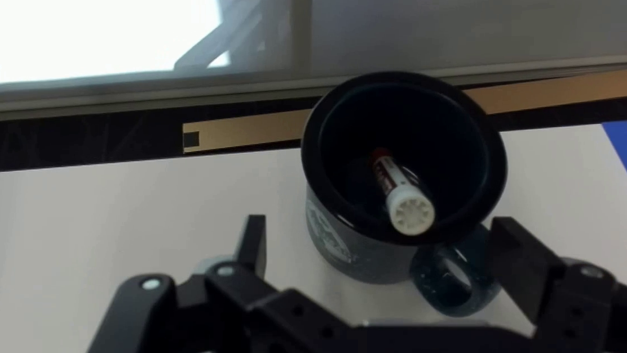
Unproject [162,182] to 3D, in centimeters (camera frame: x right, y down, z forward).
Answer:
(-11.0, 0.4, 29.6)

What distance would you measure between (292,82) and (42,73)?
27.52 inches

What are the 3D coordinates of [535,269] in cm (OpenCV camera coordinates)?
(6.8, 2.8, 12.9)

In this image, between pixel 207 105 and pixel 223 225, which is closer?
pixel 223 225

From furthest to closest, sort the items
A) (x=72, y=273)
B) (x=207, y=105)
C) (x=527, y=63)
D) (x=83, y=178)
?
(x=527, y=63)
(x=207, y=105)
(x=83, y=178)
(x=72, y=273)

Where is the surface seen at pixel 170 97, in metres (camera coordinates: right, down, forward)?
(-0.439, -0.241, 1.251)

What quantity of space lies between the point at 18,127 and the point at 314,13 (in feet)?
3.05

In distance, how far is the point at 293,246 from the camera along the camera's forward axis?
279 millimetres

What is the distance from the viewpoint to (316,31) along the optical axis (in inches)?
44.54

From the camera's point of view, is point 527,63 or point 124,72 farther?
point 527,63

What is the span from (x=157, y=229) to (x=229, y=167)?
67 mm

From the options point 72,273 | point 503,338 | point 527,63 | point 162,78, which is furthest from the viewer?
point 527,63

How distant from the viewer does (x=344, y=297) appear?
0.27 meters

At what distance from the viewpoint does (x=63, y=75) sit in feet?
3.68

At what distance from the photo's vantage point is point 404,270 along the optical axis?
247mm

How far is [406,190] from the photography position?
0.19m

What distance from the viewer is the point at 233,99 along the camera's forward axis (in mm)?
1288

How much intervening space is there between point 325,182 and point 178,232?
0.424 ft

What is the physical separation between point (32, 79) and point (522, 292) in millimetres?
1325

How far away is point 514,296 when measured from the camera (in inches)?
5.59

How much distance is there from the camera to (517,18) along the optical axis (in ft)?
3.95

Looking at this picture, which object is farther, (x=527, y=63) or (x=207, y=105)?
(x=527, y=63)

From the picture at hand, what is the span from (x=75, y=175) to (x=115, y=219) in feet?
0.16
